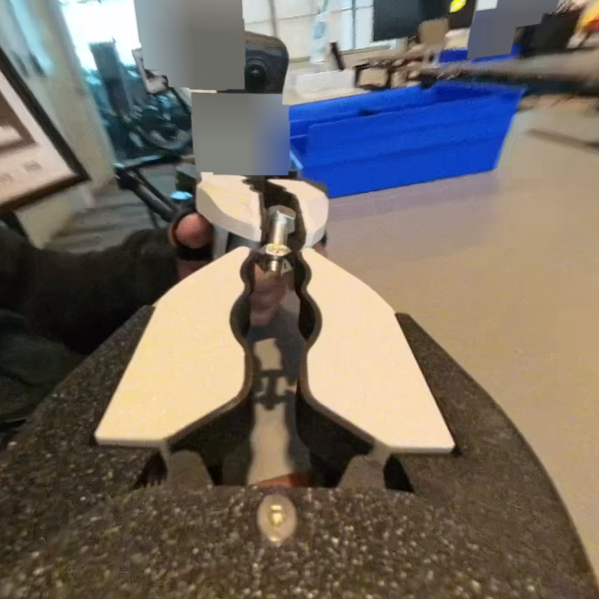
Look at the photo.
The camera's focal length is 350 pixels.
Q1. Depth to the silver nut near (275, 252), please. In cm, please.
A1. It's 13.1 cm away.

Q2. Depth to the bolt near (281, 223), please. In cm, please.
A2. It's 13.8 cm away.

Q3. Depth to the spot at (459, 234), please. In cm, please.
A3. It's 37.0 cm away.

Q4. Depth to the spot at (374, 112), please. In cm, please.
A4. It's 60.9 cm away.

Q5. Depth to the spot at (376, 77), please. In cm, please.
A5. It's 481.1 cm away.

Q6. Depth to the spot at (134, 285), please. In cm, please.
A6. It's 29.7 cm away.

